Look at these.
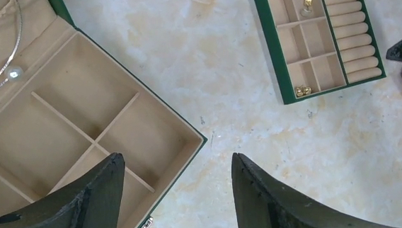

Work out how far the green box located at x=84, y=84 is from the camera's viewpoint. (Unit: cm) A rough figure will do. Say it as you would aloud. Thirty-three centimetres
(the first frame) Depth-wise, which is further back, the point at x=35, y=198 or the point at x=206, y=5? The point at x=206, y=5
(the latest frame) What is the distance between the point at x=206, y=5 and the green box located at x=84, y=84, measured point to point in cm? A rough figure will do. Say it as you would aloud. Eighteen centimetres
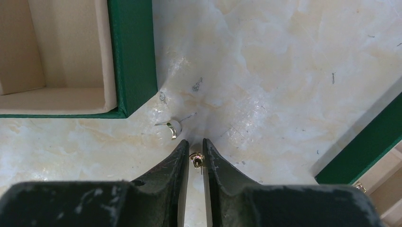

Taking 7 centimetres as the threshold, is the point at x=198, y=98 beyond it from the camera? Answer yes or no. Yes
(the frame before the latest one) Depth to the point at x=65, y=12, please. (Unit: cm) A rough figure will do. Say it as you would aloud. Twenty-seven centimetres
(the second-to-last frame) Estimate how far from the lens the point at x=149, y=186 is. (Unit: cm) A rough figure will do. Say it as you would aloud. Thirty-one centimetres
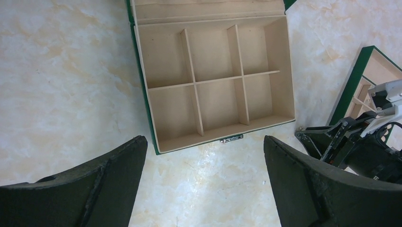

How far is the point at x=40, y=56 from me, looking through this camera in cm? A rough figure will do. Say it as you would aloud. Twenty-seven centimetres
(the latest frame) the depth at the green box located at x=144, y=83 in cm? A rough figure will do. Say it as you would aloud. Twenty-six centimetres
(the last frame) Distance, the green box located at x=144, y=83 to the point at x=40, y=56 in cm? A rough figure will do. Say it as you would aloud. Fifteen centimetres
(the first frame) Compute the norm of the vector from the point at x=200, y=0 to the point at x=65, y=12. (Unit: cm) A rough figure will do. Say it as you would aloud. Eighteen centimetres
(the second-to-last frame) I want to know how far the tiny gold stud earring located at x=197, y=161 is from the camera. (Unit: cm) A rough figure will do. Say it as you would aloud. Fifteen centimetres
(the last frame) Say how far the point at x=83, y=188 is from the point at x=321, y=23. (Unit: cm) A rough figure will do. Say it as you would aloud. Forty-eight centimetres
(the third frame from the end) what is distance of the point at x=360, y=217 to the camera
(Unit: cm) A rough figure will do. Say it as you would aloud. Forty-three centimetres
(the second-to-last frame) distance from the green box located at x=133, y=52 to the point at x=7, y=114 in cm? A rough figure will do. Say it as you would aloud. Six centimetres
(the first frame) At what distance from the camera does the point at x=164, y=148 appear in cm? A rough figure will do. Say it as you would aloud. Thirty-five centimetres
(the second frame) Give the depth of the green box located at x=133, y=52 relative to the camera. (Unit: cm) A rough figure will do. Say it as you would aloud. Nine centimetres
